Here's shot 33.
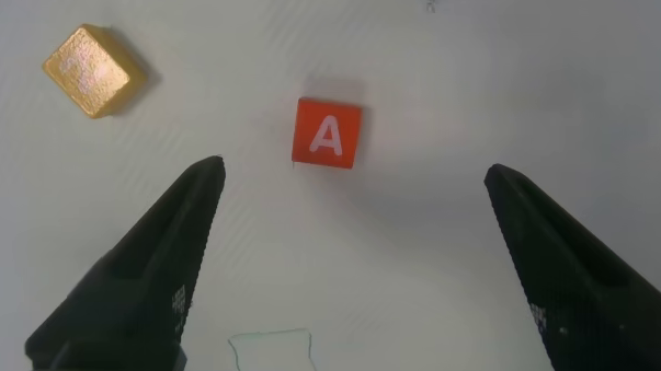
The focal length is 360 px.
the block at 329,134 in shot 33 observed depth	16.7 cm
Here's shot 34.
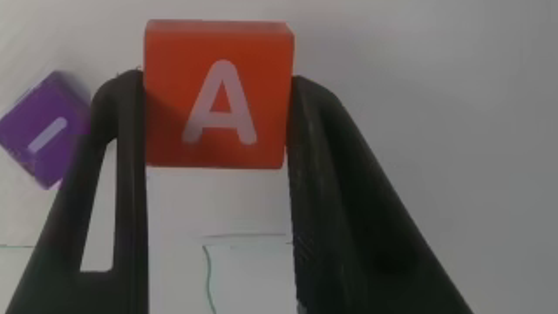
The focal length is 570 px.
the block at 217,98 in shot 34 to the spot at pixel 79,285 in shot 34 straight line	5.3 cm
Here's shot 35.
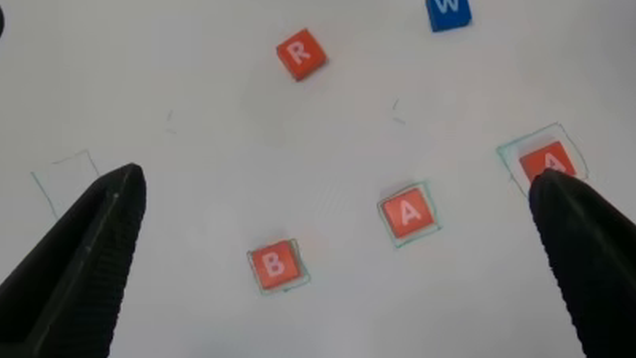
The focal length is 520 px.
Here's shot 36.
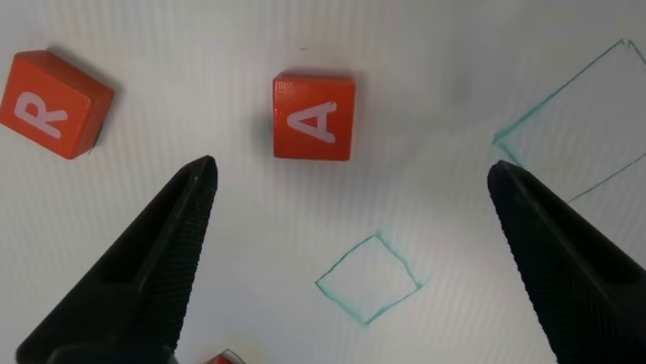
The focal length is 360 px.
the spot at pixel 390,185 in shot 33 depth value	19.2 cm
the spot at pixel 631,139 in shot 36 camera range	14.7 cm
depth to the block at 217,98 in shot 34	11.7 cm
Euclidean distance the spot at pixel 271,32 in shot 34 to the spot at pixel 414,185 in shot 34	13.2 cm
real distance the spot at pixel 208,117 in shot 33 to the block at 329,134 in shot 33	6.3 cm
